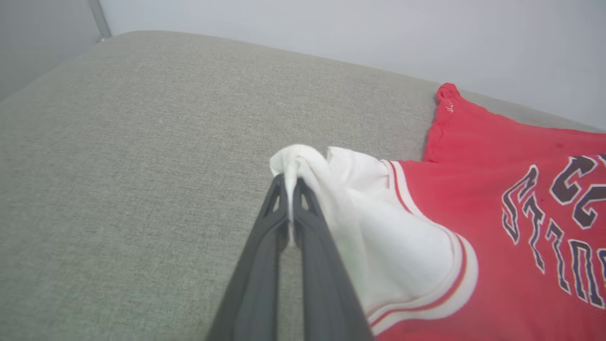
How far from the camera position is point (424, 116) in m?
0.312

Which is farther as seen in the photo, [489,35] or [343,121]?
[489,35]

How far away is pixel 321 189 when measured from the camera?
9.3cm

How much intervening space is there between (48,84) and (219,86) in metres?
0.198

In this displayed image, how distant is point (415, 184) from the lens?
213 millimetres

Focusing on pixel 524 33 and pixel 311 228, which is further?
pixel 524 33

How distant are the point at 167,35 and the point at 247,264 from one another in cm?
46.5

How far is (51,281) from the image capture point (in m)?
0.131

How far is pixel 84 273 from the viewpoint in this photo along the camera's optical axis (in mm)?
136

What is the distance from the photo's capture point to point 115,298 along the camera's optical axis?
0.132 m

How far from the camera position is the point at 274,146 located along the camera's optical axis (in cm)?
22.7

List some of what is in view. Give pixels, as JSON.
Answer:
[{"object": "white short sleeve", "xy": [378, 227]}]

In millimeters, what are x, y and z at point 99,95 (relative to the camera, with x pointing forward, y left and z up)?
(245, 219, 72)

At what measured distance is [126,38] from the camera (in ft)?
1.202

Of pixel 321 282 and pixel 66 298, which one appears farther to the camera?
pixel 66 298

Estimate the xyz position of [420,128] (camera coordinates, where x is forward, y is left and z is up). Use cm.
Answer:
(28.9, -14.7, 4.2)

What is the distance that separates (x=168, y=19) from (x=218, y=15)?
0.133 meters

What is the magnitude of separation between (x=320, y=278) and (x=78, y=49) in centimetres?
76.0
